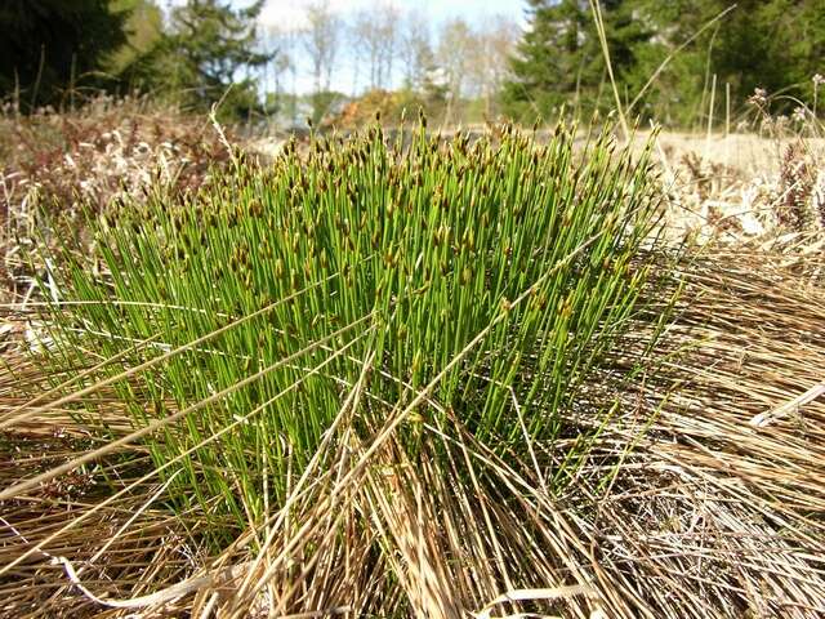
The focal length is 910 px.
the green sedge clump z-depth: 0.44 m.
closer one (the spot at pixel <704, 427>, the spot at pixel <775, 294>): The spot at pixel <704, 427>.
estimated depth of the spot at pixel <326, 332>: 0.44 m.
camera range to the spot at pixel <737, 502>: 0.43 m.
